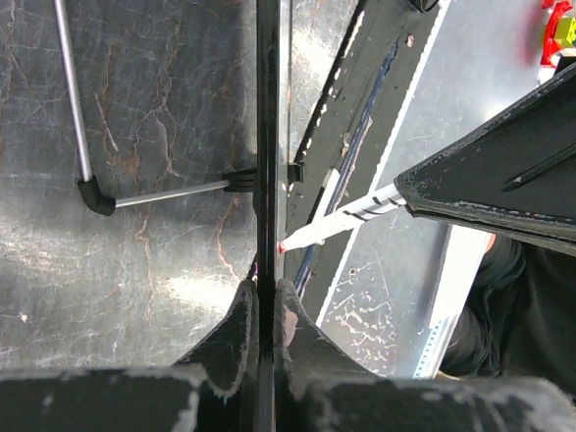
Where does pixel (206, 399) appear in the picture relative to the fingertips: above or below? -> Below.
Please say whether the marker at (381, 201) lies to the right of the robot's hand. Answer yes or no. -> Yes.
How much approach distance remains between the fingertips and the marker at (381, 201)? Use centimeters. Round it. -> 4cm.
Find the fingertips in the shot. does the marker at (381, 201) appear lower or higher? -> Higher.
